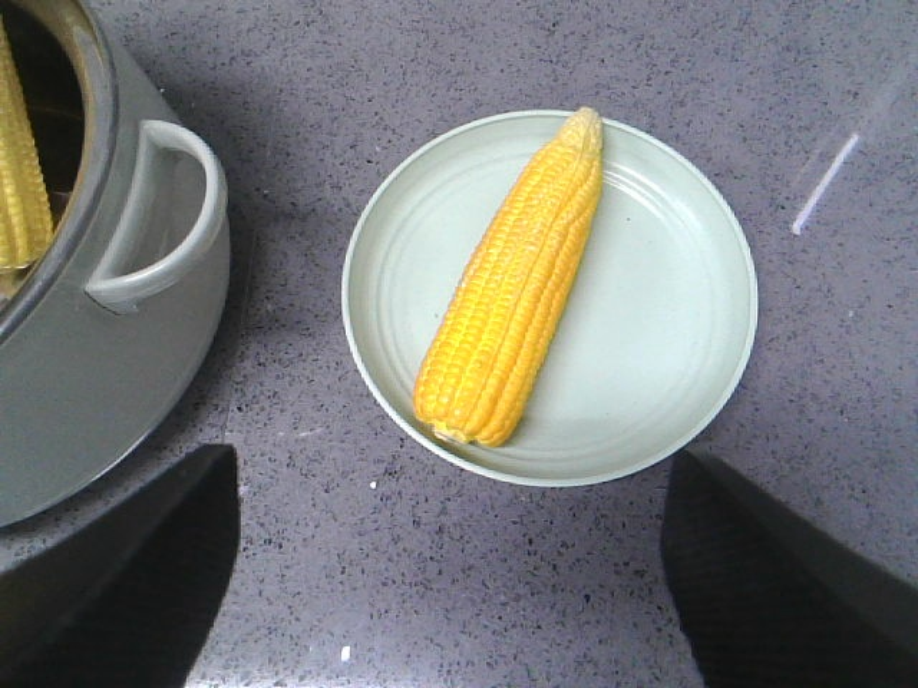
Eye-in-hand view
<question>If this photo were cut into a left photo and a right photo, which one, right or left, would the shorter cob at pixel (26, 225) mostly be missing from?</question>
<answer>Right.</answer>
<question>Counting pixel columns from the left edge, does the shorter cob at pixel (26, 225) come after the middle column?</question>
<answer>No.</answer>
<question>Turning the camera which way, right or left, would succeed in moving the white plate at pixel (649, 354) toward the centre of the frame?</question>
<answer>Right.</answer>
